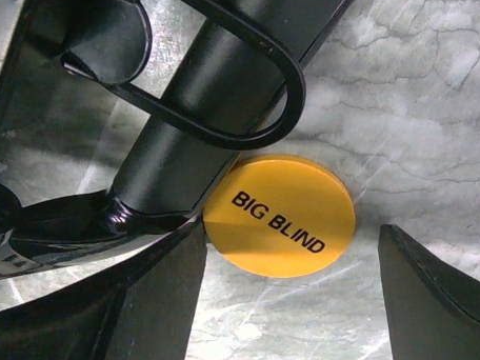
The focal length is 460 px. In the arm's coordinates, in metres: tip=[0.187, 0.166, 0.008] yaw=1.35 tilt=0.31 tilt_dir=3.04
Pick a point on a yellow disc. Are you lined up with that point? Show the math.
Yellow disc: pixel (278, 212)
Where the gripper would land: (289, 231)
Offset right in the picture ≈ -0.003 m
Offset up in the picture ≈ 0.010 m
Picture right, in the arm's axes = (cos(yaw), sin(yaw)) = (cos(1.35), sin(1.35)) = (0.219, 0.976)
Picture up, in the arm's axes = (-sin(yaw), cos(yaw)) = (-0.976, 0.219)
Move = offset right * picture right + offset up * picture up = -0.003 * (0.219, 0.976) + 0.010 * (-0.976, 0.219) = (-0.010, -0.001) m
New position = tip + move = (0.187, 0.166) + (-0.010, -0.001) = (0.177, 0.165) m
Length of the move = sqrt((-0.010)^2 + (-0.001)^2) = 0.010 m
Lined up (within 0.02 m)? 0.010 < 0.02, so yes
